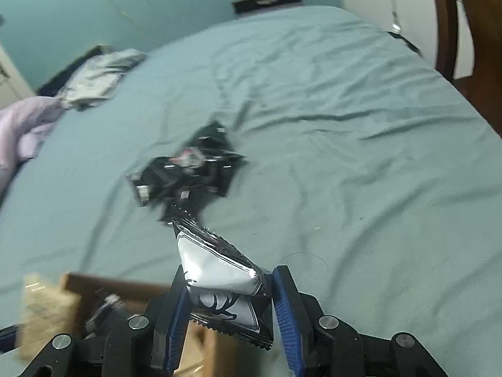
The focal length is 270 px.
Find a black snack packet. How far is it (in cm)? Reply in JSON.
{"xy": [185, 180], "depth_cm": 31.7}
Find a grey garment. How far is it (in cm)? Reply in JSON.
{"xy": [94, 80], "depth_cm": 69.1}
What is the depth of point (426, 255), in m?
0.21
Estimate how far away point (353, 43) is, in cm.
46.5
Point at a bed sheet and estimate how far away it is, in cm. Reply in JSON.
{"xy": [374, 183], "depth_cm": 27.0}
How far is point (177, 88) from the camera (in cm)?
54.9
